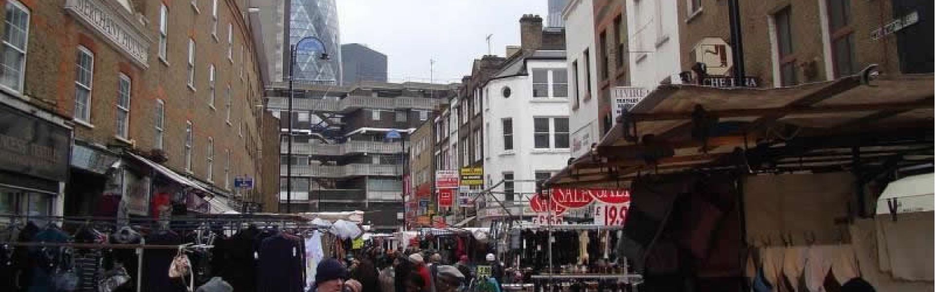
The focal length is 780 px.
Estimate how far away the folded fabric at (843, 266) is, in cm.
507.8
